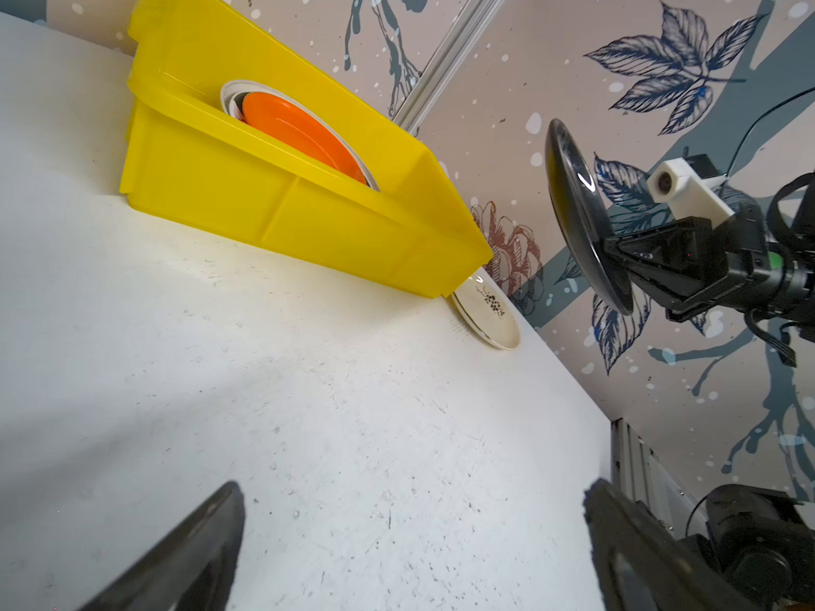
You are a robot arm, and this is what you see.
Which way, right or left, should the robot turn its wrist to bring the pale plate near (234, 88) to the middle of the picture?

left

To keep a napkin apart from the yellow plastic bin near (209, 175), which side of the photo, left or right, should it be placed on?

right

